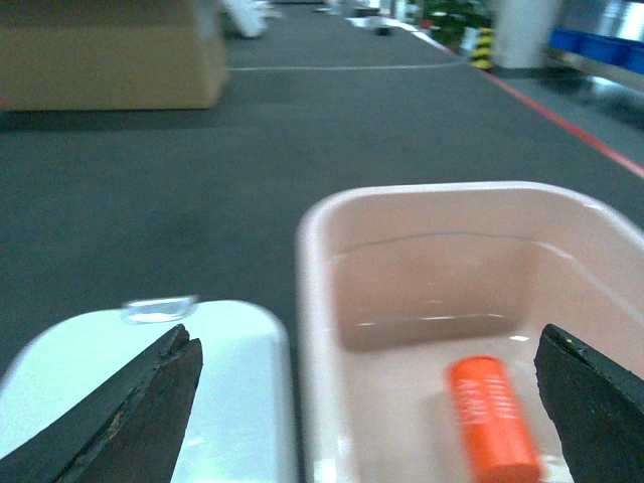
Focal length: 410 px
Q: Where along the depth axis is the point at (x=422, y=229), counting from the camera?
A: around 33.0 centimeters
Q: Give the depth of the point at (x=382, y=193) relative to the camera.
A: around 30.9 centimeters
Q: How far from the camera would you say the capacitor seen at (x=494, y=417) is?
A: around 27.4 centimeters
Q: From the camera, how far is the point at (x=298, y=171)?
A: around 68.1 centimeters
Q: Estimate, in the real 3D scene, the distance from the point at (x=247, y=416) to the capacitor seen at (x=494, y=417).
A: around 18.5 centimeters
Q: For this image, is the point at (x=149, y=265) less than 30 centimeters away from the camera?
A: no
